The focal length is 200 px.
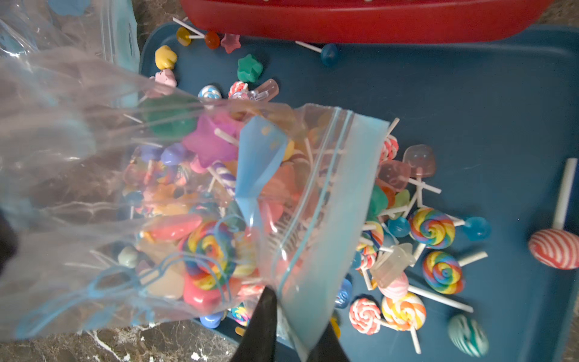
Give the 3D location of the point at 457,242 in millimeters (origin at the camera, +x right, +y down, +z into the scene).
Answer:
(119, 41, 142)

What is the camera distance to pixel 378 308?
0.503ft

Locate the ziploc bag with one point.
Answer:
[94,140]

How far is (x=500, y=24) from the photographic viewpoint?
122mm

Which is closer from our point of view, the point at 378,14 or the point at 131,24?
the point at 378,14

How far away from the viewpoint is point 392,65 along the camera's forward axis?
0.514 feet

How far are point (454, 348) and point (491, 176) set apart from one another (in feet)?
0.381

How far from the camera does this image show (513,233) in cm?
13.5

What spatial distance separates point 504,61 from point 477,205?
0.093 m

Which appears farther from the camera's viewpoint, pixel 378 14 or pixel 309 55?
pixel 309 55

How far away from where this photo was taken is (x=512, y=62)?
0.448 ft

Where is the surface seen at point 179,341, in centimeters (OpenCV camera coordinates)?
(-11.7, 16.4, 22.0)

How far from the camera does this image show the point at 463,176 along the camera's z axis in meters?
0.143

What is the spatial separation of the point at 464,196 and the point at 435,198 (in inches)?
0.69

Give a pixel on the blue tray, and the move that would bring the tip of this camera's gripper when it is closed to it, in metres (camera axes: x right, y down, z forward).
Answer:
[470,109], offset (0.128, -0.097, 0.047)

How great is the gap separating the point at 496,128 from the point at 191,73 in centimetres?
26.6

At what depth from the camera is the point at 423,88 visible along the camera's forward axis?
0.494ft

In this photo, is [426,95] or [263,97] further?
[263,97]

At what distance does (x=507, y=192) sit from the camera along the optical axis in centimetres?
13.6
